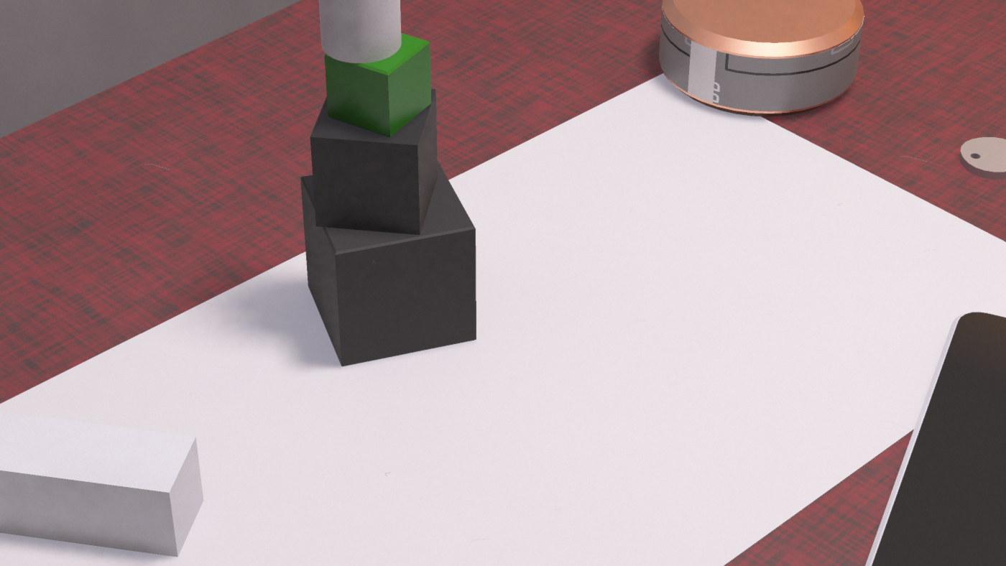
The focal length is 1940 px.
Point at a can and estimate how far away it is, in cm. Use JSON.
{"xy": [761, 52], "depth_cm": 78.7}
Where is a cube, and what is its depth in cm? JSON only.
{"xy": [381, 88], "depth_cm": 62.5}
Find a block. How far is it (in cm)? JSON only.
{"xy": [374, 174], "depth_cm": 64.0}
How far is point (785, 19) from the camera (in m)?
0.803
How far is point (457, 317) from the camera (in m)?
0.677
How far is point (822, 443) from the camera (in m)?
0.642
